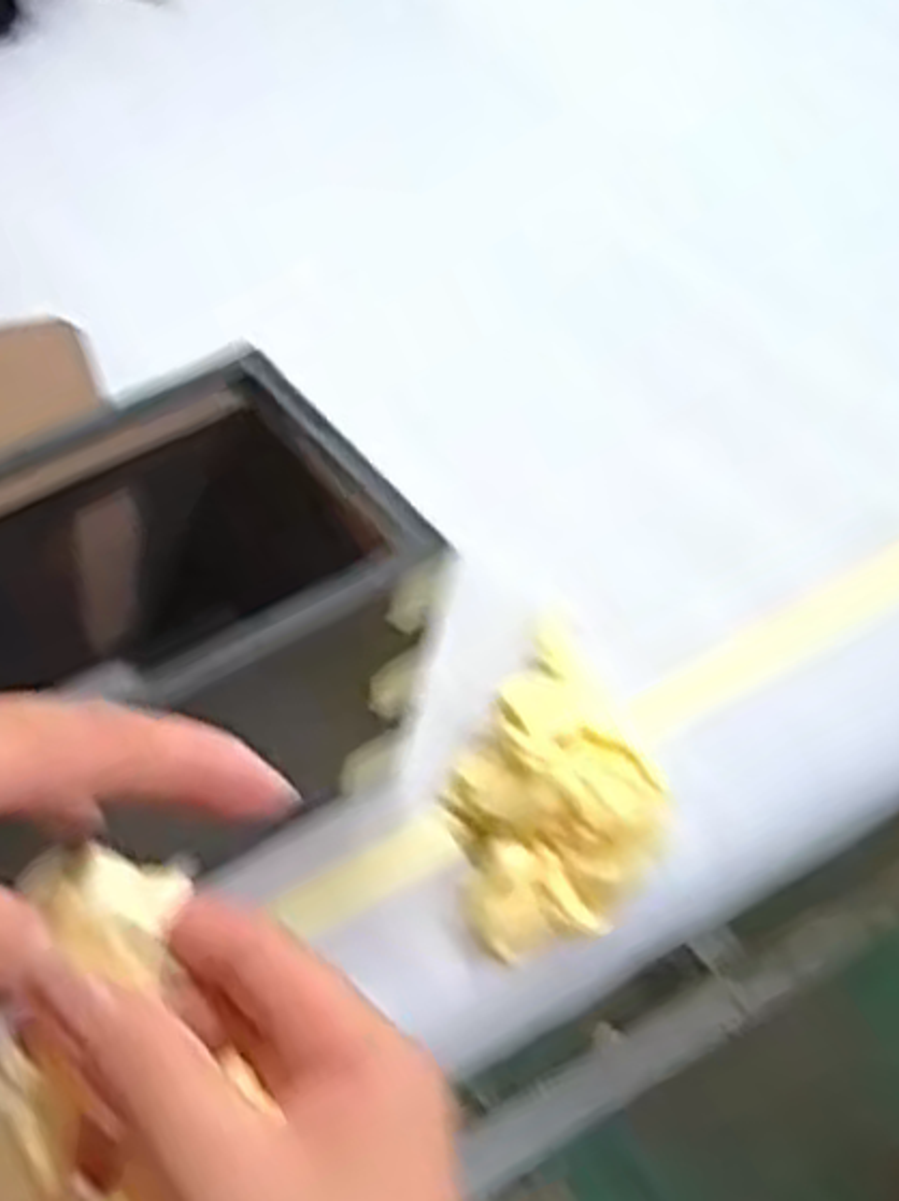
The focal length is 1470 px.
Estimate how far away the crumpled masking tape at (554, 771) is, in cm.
53.1
